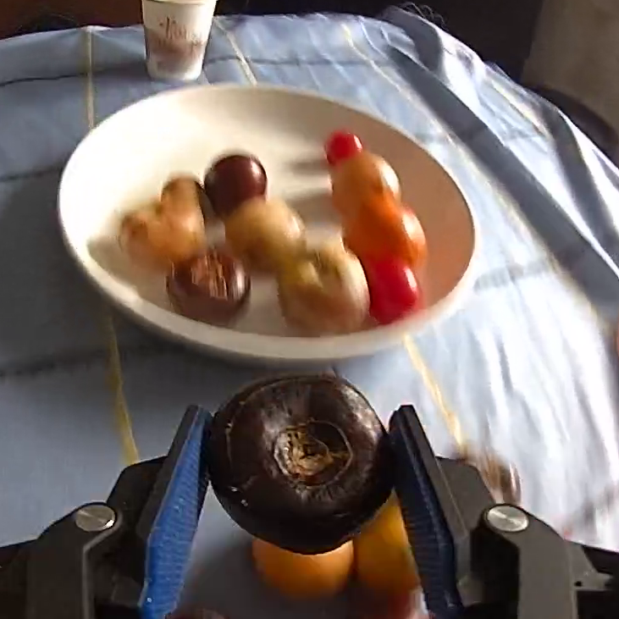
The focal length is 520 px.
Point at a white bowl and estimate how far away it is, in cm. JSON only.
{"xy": [158, 137], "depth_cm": 35.0}
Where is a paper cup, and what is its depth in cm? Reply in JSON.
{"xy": [177, 11], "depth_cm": 39.9}
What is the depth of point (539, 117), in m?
0.529
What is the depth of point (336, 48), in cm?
56.9
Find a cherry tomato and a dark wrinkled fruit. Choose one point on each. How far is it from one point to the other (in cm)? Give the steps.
Cherry tomato: pixel (393, 290), depth: about 26.3 cm
Dark wrinkled fruit: pixel (299, 458), depth: about 10.4 cm
Offset across the image: about 6.0 cm
Depth offset = 26.3 - 10.4 = 15.9 cm
Straight-line distance = sqrt(offset across the image^2 + depth offset^2) = sqrt(6.0^2 + 15.9^2) = 17.0 cm
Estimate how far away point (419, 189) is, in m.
0.361
